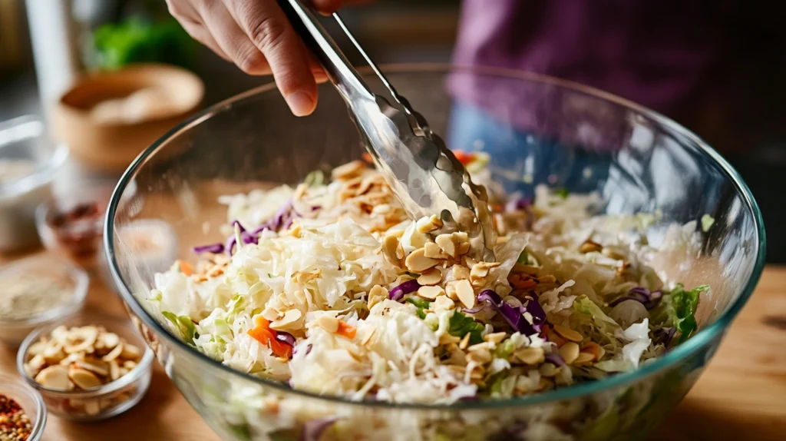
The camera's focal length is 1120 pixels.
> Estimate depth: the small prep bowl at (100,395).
About 0.506 metres
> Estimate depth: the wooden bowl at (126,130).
About 0.757 metres
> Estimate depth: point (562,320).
About 0.471 metres
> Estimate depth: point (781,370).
About 0.542 metres
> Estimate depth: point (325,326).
About 0.449 metres
